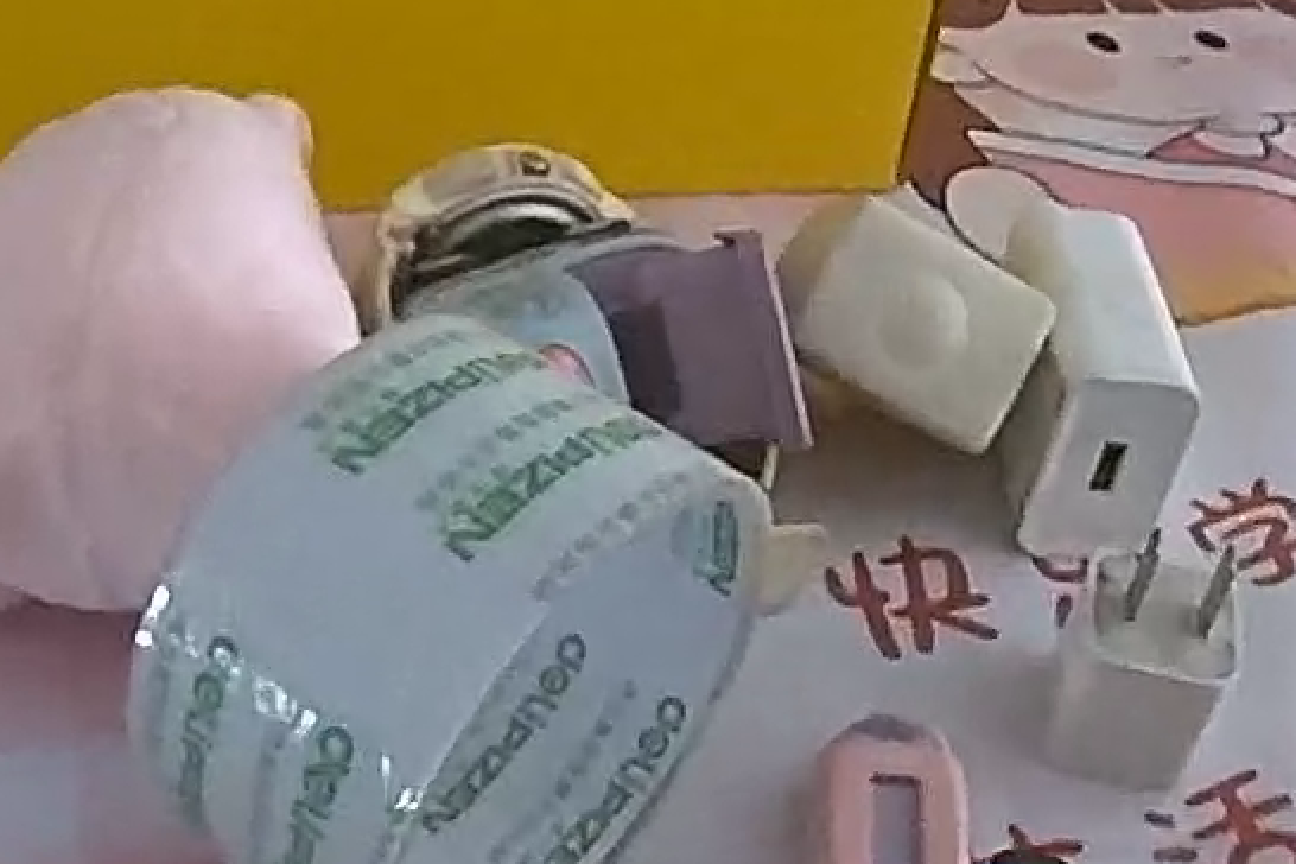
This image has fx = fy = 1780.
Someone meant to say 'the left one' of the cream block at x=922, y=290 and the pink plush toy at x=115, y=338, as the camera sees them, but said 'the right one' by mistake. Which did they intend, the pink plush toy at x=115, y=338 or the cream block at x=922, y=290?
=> The pink plush toy.
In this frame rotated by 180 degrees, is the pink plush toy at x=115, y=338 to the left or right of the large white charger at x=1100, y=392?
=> Right.
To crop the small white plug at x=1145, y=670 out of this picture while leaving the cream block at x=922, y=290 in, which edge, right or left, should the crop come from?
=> Right.
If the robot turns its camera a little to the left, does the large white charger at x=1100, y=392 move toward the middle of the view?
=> No.
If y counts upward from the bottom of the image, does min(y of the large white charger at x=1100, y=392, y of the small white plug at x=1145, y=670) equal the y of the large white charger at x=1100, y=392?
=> No.
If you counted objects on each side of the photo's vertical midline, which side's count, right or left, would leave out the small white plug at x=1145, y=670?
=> Left.
